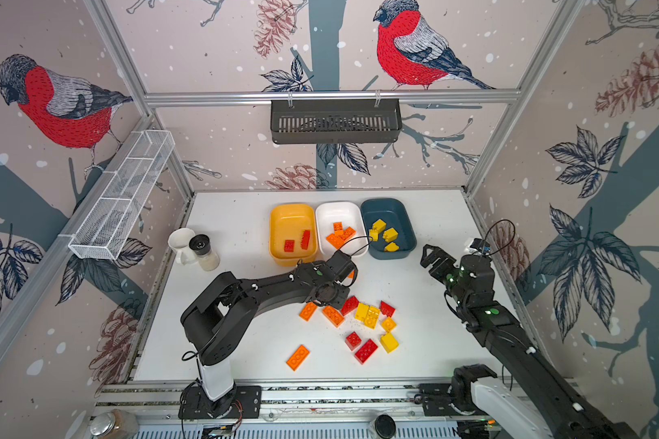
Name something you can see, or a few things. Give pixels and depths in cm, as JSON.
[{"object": "yellow lego brick in teal", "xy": [379, 225], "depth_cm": 107.5}, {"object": "black lidded shaker jar", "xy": [200, 243], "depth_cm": 93.0}, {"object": "yellow lego brick large", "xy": [368, 315], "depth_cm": 88.0}, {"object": "white cup", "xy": [179, 240], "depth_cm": 95.8}, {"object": "yellow lego brick", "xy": [389, 343], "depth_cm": 82.7}, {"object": "small red lego brick", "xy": [353, 341], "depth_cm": 81.1}]
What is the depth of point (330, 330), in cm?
87.2
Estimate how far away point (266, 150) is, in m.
1.134
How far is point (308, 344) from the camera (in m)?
0.839
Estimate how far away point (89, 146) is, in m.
0.750
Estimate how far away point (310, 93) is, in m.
0.963
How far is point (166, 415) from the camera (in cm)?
73.1
